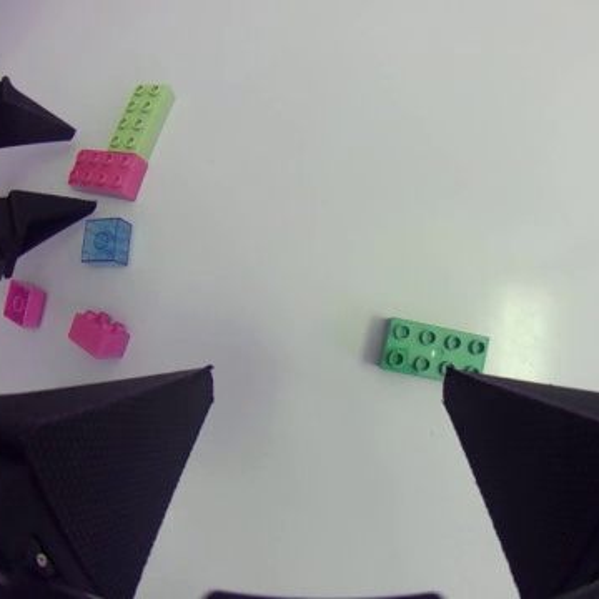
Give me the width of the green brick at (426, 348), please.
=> 2.9 cm
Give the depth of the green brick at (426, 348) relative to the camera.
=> 21.5 cm
